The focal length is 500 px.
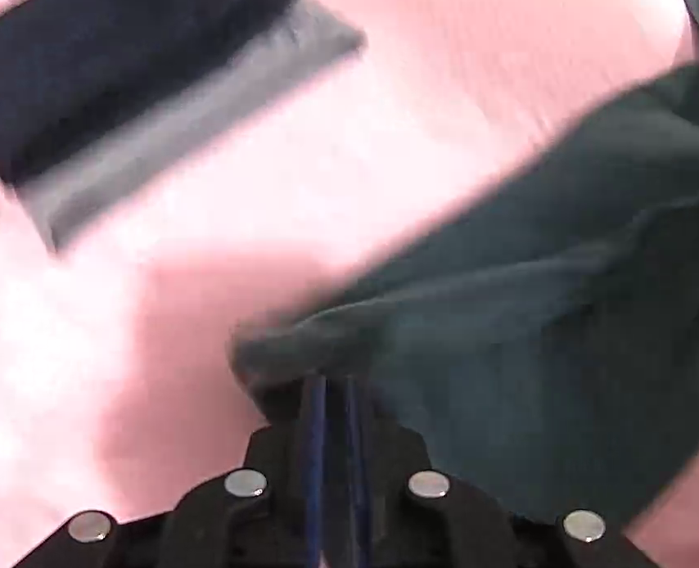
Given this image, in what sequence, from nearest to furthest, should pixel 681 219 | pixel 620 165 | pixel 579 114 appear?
pixel 681 219, pixel 620 165, pixel 579 114

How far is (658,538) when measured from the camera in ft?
0.615

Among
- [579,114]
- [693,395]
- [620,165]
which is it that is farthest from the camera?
[579,114]

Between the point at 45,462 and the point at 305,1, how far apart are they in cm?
31.9

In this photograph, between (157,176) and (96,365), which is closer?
(96,365)

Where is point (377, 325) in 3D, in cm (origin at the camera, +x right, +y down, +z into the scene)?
(1.2, 1.8, 21.7)

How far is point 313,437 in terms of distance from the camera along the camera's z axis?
3.63 inches

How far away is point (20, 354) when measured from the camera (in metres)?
0.233

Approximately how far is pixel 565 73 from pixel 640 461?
0.881ft

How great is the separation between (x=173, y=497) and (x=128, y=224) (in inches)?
6.02

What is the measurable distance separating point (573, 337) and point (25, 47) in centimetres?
35.2

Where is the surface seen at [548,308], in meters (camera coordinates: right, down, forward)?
(0.094, 0.012, 0.224)

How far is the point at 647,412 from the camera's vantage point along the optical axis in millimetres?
204

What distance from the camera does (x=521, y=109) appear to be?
0.306 metres

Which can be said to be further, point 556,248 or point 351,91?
point 351,91

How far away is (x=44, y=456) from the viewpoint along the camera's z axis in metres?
0.211

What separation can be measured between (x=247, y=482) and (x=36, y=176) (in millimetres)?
245

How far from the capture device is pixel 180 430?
0.726 feet

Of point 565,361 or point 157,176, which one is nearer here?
point 565,361

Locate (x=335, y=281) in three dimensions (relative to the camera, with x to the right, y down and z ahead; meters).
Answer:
(-0.007, -0.001, 0.255)

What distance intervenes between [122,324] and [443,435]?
168 millimetres

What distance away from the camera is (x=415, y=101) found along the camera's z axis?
306mm

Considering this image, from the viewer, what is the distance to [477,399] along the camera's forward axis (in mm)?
210
